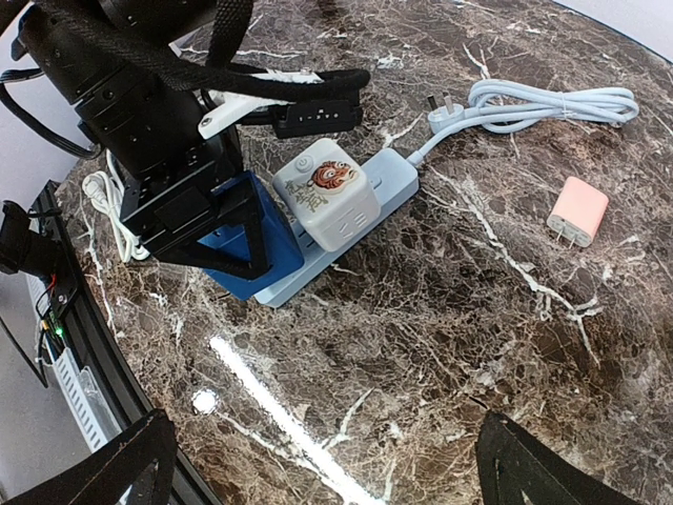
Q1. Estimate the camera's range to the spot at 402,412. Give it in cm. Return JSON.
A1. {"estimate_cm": 25.7}

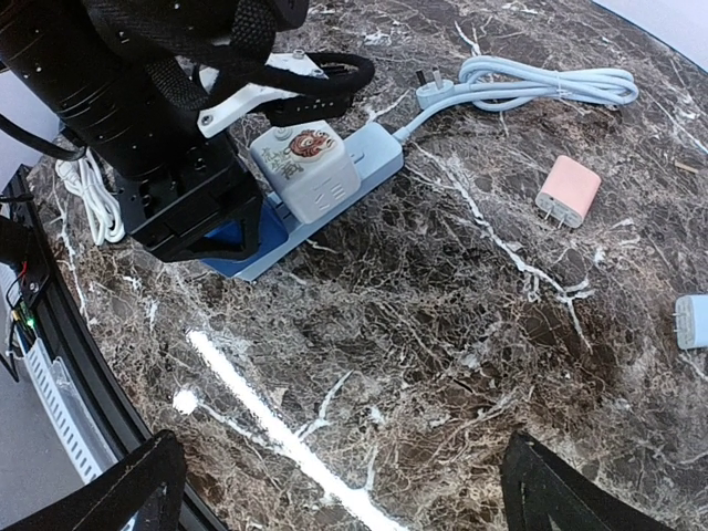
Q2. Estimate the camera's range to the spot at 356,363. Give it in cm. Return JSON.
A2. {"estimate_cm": 28.2}

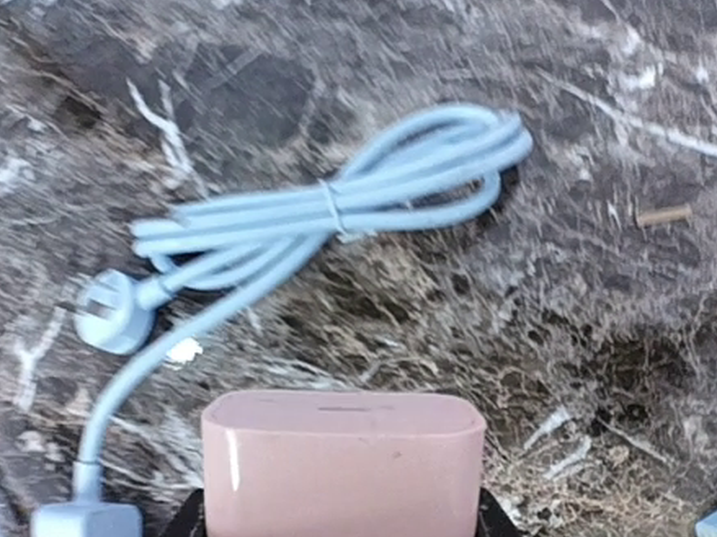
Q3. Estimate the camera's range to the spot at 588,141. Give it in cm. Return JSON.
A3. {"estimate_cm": 24.9}

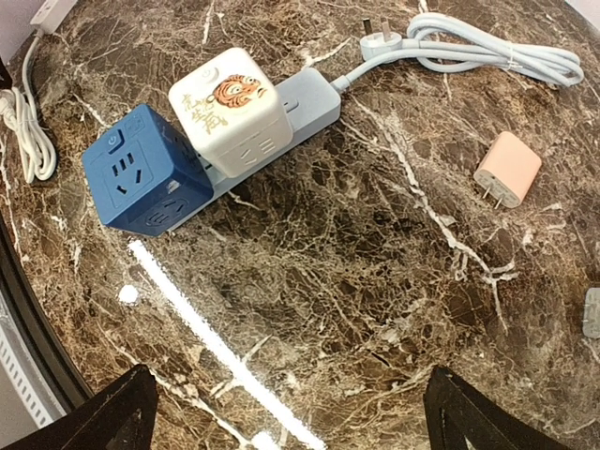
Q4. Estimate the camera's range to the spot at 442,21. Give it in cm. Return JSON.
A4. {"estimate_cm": 20.6}

